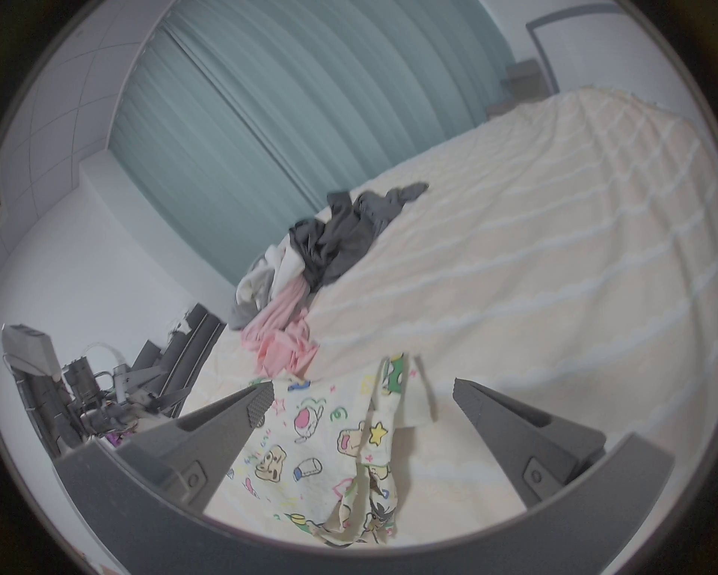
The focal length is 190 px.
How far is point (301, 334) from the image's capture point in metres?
0.361

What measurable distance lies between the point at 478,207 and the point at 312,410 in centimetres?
41.6

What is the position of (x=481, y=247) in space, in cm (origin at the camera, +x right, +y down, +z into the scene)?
(18.1, -6.0, 25.2)

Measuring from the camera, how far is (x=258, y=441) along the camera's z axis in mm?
202

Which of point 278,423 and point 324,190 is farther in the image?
point 324,190

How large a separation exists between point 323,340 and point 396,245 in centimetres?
23.7

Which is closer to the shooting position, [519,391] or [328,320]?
[519,391]

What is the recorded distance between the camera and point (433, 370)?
0.187 m

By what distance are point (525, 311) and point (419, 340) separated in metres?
0.125

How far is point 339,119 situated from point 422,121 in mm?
516

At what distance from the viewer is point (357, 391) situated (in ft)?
0.578

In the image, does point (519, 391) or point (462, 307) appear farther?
point (462, 307)

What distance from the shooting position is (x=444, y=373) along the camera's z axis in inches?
7.01

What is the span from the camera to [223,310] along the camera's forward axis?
6.645 ft

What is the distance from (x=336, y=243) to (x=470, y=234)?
28.1 centimetres

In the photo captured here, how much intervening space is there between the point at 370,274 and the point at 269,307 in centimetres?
21.8

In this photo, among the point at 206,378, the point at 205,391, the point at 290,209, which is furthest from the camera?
the point at 290,209

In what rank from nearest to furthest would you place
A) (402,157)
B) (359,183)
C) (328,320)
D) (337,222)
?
1. (328,320)
2. (337,222)
3. (402,157)
4. (359,183)

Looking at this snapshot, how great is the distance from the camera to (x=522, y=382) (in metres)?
0.127

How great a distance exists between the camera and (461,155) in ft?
1.752

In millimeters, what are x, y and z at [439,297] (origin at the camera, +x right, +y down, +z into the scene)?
(108, 13, 245)

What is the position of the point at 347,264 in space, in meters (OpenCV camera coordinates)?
(-0.025, -0.053, 0.443)

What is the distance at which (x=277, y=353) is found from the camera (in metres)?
0.333
